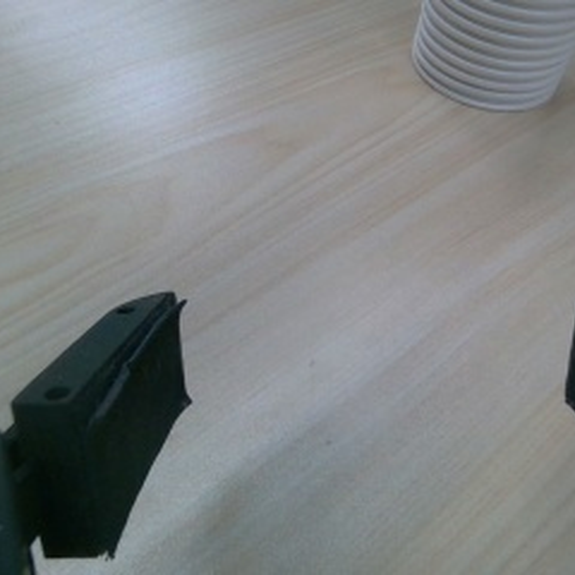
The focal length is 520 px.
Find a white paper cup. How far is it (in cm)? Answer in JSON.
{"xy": [492, 44], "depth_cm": 21.4}
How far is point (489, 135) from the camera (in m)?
0.228
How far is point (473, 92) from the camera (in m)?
0.233
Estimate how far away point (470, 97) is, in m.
0.234
